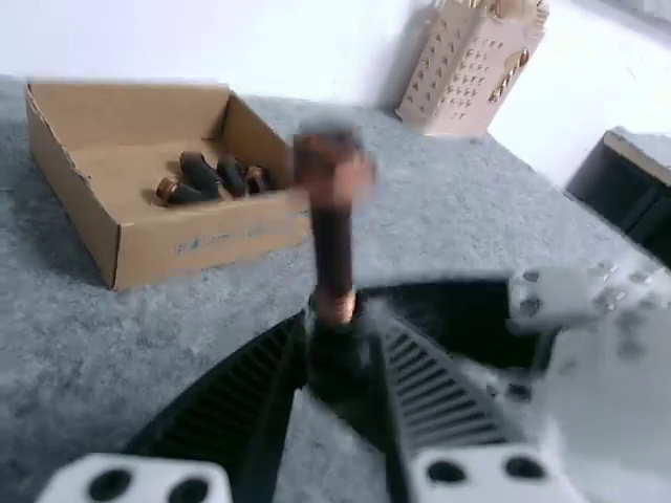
<question>Where along the depth axis is pixel (517, 261), counting from the camera (centimetres)?</question>
<answer>44.1</answer>
<question>what depth is the bolt at pixel (333, 241) at
Measure in centimetres.</question>
<answer>10.7</answer>
<question>What is the depth value of pixel (235, 111) (centimetres)?</question>
<answer>40.1</answer>
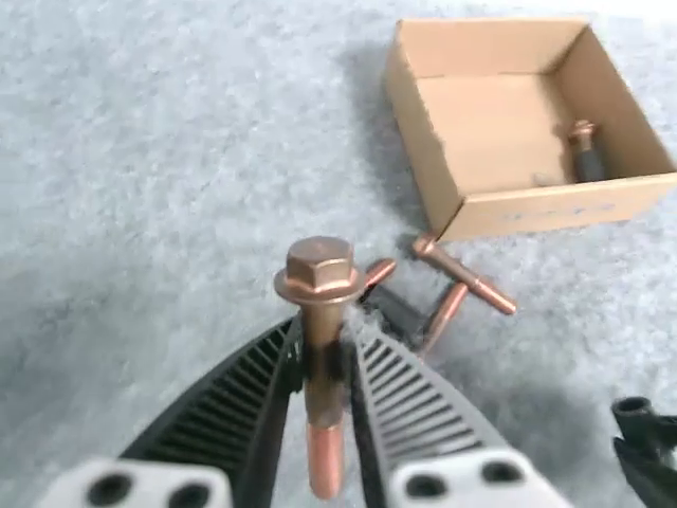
<question>Where along the depth axis is the bolt at pixel (318, 273), counting from the camera (centimetres)?</question>
<answer>10.6</answer>
<question>what depth is pixel (229, 54) at
Measure in centimetres.</question>
<answer>37.2</answer>
<question>What is the depth value of pixel (269, 21) (centimetres)?</question>
<answer>39.6</answer>
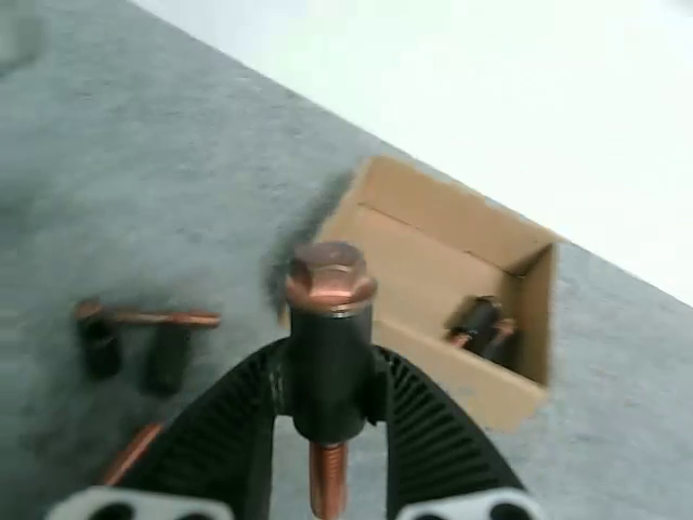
<question>Where along the depth axis is the copper bolt at pixel (330, 280), counting from the camera (centimetres)?</question>
<answer>10.4</answer>
<question>what depth is the dark sleeve at pixel (327, 363) at
Measure in centimetres.</question>
<answer>10.7</answer>
<question>What is the depth value of pixel (278, 249) (centimetres)?</question>
<answer>34.6</answer>
